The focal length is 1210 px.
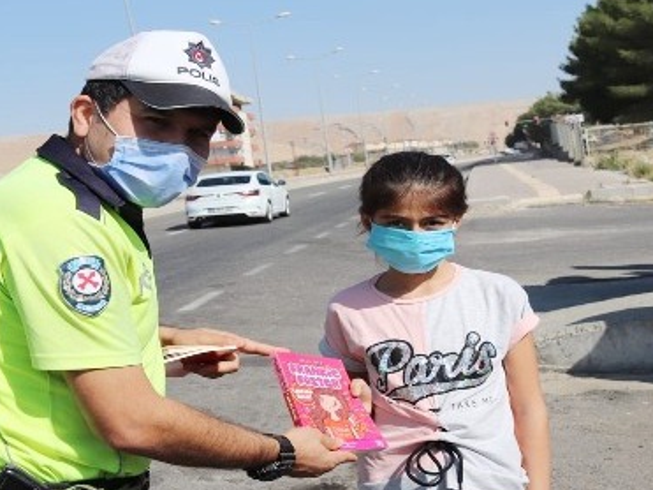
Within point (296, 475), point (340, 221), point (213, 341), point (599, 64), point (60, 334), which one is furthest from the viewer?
point (599, 64)

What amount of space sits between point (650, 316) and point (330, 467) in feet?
18.1

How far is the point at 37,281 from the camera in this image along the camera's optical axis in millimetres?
1884

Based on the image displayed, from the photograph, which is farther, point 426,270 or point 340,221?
point 340,221

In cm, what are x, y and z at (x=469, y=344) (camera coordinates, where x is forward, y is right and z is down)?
(263, 31, 21)

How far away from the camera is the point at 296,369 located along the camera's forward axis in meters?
2.43

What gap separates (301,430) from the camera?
232 centimetres

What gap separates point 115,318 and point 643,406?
5088mm

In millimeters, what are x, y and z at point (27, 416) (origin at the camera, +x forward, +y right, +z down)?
(1966, -489, 280)

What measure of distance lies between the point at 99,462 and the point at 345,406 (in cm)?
67

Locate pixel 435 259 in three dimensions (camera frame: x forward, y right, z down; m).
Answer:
(2.69, 0.24, 0.03)

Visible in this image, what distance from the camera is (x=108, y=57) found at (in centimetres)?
209

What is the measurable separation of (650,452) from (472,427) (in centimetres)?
321

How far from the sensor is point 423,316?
2661mm

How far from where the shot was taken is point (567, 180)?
34.7 meters

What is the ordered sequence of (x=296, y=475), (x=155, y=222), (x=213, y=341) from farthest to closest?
1. (x=155, y=222)
2. (x=213, y=341)
3. (x=296, y=475)

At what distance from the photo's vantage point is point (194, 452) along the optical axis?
2.03 meters

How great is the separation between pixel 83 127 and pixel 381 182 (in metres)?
0.84

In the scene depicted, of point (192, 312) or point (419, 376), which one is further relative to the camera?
point (192, 312)

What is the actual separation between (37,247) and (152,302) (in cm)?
27

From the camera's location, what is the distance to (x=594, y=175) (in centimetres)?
3591

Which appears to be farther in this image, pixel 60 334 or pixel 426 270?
pixel 426 270

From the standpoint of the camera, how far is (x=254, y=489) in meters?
5.34
